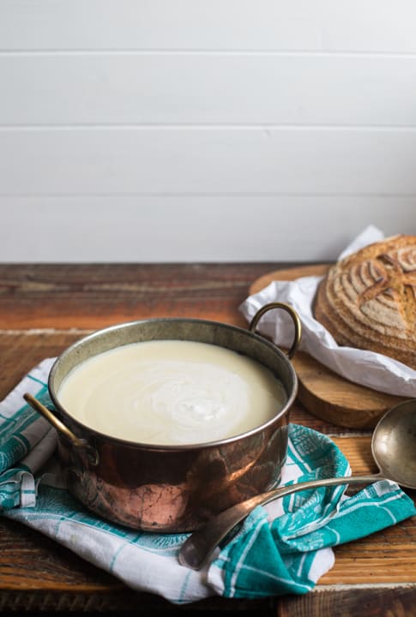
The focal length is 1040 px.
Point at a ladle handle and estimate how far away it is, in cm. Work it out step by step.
Position in the image: (240, 511)
Edge pixels: (180, 550), (381, 475)
Size in the image = √((381 − 180)² + (550 − 475)²) = 215 px
Real size ≈ 19.6 cm
Distance from the camera = focal length × real size / size in the image = 1040 × 19.6 / 215 = 94.8 cm
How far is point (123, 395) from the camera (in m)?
1.059
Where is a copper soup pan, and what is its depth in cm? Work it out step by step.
Position in the image: (171, 467)
Edge pixels: (69, 482), (295, 385)
Size in the image = √((295 − 69)² + (482 − 385)²) = 246 px
Real size ≈ 22.9 cm
Distance from the camera = focal length × real size / size in the image = 1040 × 22.9 / 246 = 96.8 cm
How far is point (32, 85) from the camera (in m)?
1.535
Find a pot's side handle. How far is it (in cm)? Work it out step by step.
Position in the image: (62, 428)
Edge pixels: (23, 394), (97, 460)
Size in the image = √((97 − 23)² + (460 − 394)²) = 99 px
Real size ≈ 9.1 cm
Distance from the camera = focal length × real size / size in the image = 1040 × 9.1 / 99 = 95.6 cm
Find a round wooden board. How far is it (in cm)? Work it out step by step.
Position in the image: (327, 382)
Edge pixels: (272, 272), (361, 428)
Size in the image = √((361 − 272)² + (428 − 272)²) = 180 px
Real size ≈ 20.8 cm
Distance from the camera = focal length × real size / size in the image = 1040 × 20.8 / 180 = 120.2 cm
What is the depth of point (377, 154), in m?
1.622
